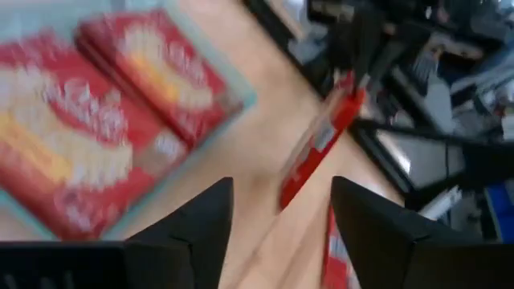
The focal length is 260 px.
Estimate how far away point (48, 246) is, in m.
0.035
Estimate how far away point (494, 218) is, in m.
2.442
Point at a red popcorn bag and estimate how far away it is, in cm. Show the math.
Pixel: (90, 149)
Endpoints: (10, 194), (109, 83)
Apparent size = √((109 − 10)² + (194 − 83)²) = 149 px
True size ≈ 10.7 cm
Depth = focal length × true size ÷ apparent size = 260 × 10.7 ÷ 149 = 18.7 cm
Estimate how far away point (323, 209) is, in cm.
40.3
